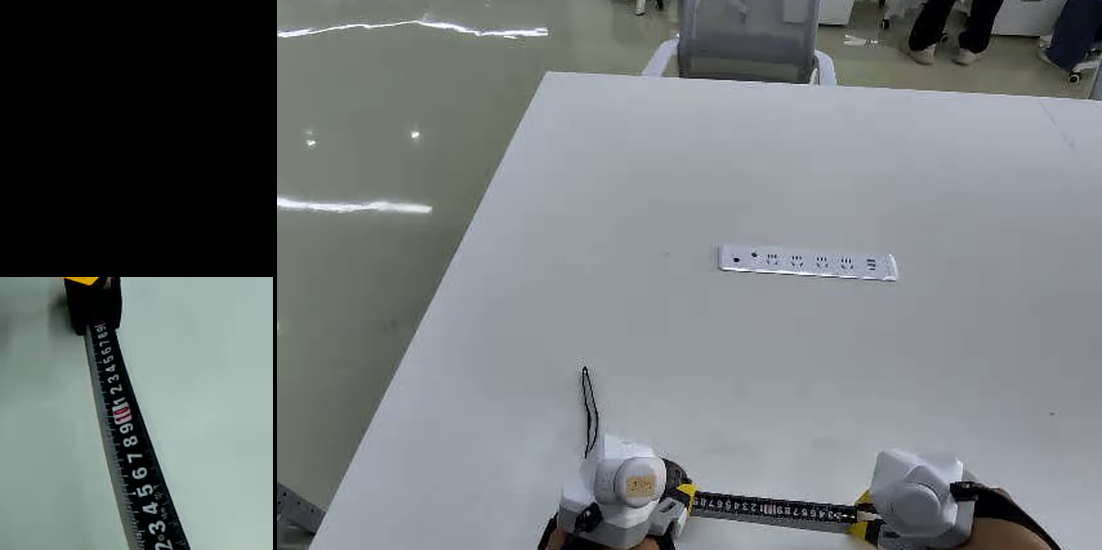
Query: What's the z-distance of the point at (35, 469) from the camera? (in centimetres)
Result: 15.6 centimetres
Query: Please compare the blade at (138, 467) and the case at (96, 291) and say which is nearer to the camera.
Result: The blade
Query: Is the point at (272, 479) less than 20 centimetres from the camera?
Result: Yes
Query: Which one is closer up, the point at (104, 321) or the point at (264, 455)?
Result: The point at (264, 455)
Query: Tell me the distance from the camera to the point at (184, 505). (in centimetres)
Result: 13.9 centimetres
